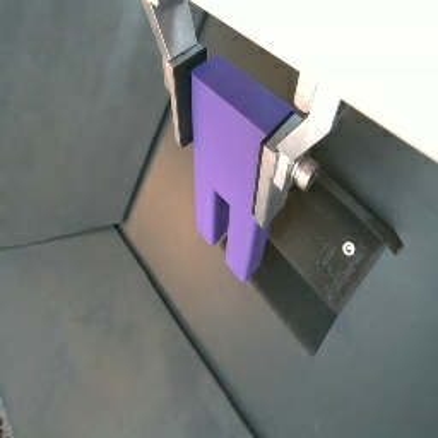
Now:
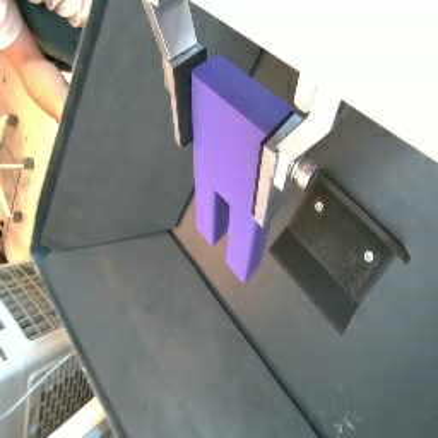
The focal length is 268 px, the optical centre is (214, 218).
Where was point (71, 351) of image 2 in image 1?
hidden
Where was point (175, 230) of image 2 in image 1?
[123, 225]
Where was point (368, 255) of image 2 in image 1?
[348, 247]
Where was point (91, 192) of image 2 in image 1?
[15, 180]
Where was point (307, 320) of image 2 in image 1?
[274, 336]
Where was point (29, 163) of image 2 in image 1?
hidden
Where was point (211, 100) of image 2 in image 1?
moved
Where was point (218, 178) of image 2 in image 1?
moved
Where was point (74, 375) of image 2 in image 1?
hidden
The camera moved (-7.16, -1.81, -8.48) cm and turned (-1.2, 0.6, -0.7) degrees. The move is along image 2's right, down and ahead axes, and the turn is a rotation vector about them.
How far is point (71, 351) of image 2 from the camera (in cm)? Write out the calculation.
Same point in image 1: hidden, so can't triangulate
Depth by eye ≈ 88.3 cm
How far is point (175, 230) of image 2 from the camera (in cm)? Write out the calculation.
Same point in image 1: (123, 225)
Lens distortion: small
Without the rotation = (123, 225) rotated by (1.2, -0.6, 0.7) degrees = (120, 218)
Shift in x = 120 − 175 = -55 px
Pixels from centre = 120 − 214 = -94 px
Depth = (focal length × move right − pixels from centre × move ahead) / shift = (268 × (-7.16) − (-94) × (-8.48)) / (-55) = (-1918.88 − 797.12) / (-55) = -2716 / (-55) = 49.4 cm
